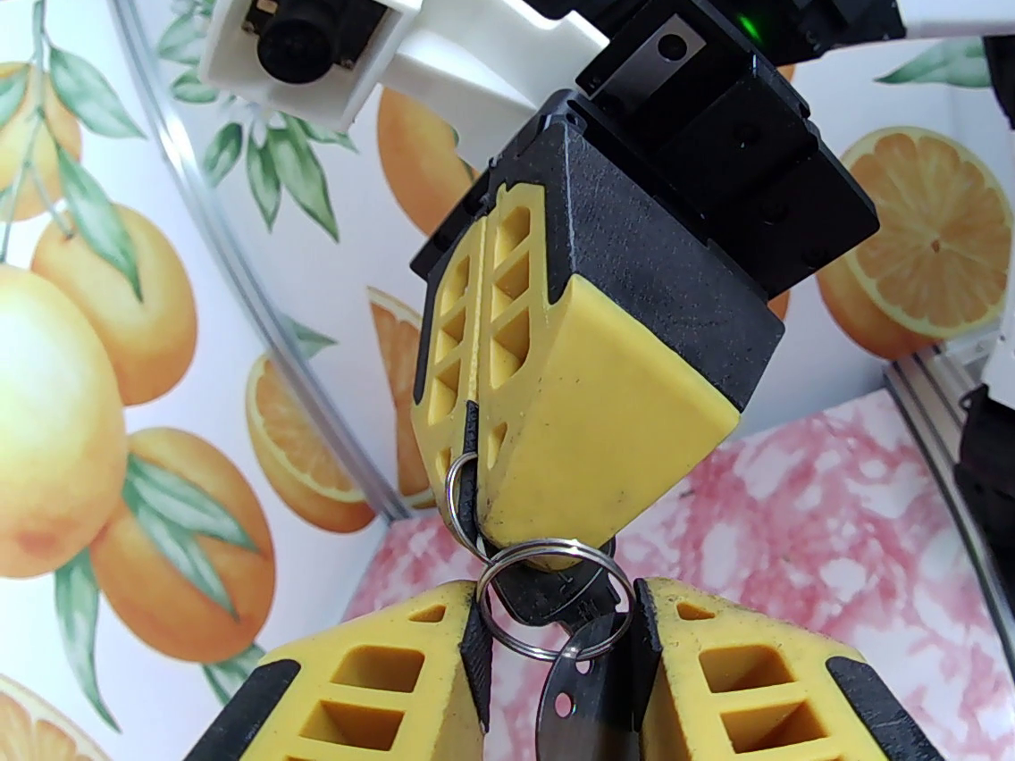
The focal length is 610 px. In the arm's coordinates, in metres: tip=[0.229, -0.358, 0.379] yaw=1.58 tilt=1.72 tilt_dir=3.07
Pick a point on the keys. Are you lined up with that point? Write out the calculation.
Keys: pixel (574, 706)
Where the gripper would land, going straight down: (527, 584)
Offset right in the image ≈ 0.002 m
Offset up in the image ≈ -0.020 m
Image right, in the arm's axes = (cos(yaw), sin(yaw)) = (cos(1.58), sin(1.58)) = (-0.009, 1.000)
Image up, in the arm's axes = (-sin(yaw), cos(yaw)) = (-1.000, -0.009)
Move = offset right × image right + offset up × image up = 0.002 × (-0.009, 1.000) + (-0.020) × (-1.000, -0.009) = (0.020, 0.002) m
Target = tip + move = (0.229, -0.358) + (0.020, 0.002) = (0.249, -0.356) m
Length of the move = √(0.020² + 0.002²) = 0.02010 m
Lined up (within 0.02 m)? 0.02010 ≥ 0.02, so no
